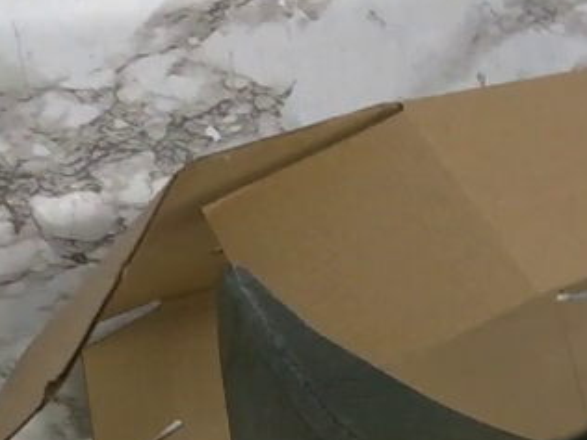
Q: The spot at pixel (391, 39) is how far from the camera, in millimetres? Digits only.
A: 468
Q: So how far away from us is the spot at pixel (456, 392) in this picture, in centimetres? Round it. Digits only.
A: 45
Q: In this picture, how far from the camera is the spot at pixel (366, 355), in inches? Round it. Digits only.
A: 7
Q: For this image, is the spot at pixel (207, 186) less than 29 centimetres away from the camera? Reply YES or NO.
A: YES.
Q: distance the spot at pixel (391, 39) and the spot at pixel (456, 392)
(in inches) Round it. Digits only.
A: 8
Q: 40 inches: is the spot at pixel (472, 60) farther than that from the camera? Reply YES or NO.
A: NO.
